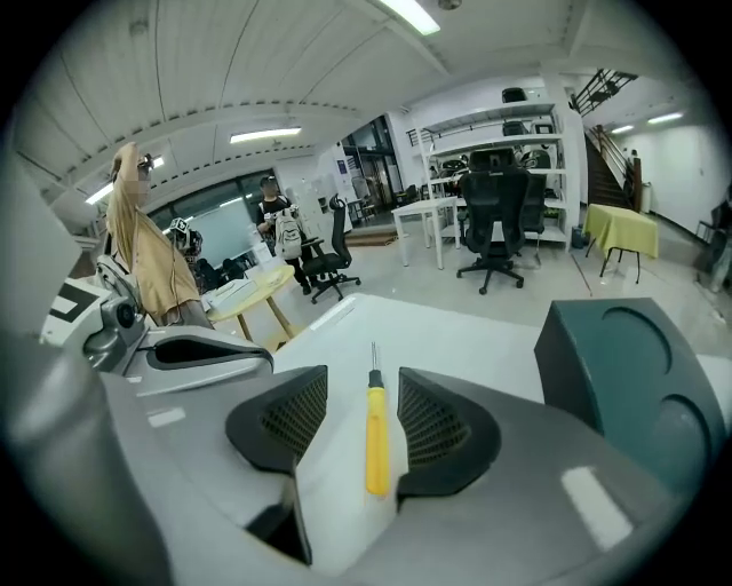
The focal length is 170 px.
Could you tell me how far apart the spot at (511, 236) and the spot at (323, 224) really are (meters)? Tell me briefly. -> About 4.19 metres apart.
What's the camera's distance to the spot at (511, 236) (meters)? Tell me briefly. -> Close to 1.08 metres.
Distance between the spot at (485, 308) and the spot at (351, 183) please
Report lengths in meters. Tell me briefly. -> About 5.41 metres.
